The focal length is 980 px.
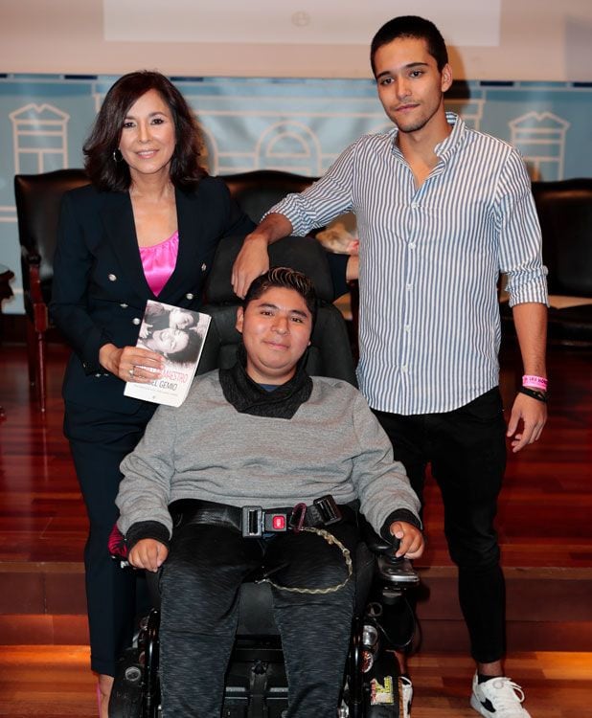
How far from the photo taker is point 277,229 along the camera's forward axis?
7.77 ft

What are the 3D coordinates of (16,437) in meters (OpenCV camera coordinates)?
(-1.22, 0.34, 4.27)

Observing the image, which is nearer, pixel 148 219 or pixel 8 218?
pixel 148 219

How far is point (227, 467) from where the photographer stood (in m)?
2.17

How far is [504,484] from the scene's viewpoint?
372cm

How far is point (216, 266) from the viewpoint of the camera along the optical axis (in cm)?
239

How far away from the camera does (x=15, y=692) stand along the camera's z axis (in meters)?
2.64

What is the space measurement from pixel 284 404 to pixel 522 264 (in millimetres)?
626

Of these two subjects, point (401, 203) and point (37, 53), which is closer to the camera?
point (401, 203)

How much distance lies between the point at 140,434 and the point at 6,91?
13.3ft

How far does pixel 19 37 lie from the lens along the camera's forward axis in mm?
5621

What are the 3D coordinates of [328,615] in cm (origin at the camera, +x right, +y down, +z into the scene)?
(6, 51, 192)

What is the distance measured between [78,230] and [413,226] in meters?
0.77

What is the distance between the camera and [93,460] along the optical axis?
7.48ft

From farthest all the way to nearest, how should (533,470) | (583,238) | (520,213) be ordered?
(583,238), (533,470), (520,213)

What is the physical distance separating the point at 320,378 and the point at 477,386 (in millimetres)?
379

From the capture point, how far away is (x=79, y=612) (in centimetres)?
295

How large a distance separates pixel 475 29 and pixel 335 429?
3.92 m

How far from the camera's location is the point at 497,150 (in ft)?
7.13

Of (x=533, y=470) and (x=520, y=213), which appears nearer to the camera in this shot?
(x=520, y=213)

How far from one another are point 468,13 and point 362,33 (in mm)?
599

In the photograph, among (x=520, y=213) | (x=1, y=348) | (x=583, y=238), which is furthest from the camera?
(x=1, y=348)

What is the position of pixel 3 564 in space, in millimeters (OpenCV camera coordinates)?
(-883, 620, 2943)
